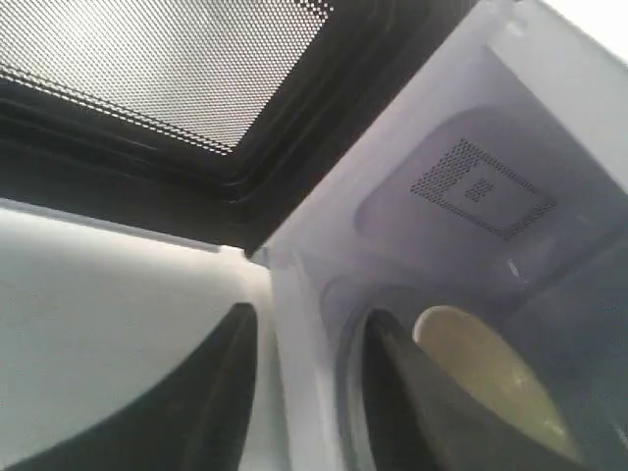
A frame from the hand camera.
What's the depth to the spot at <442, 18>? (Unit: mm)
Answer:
It's 245 mm away.
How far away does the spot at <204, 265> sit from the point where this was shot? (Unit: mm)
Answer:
360 mm from the camera.
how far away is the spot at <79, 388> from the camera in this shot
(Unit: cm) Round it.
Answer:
Roughly 24 cm from the viewpoint.
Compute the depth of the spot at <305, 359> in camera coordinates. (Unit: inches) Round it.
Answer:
It's roughly 10 in from the lens.
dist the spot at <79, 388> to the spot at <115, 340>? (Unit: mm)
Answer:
It comes to 34 mm.
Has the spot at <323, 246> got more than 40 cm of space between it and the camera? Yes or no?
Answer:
no
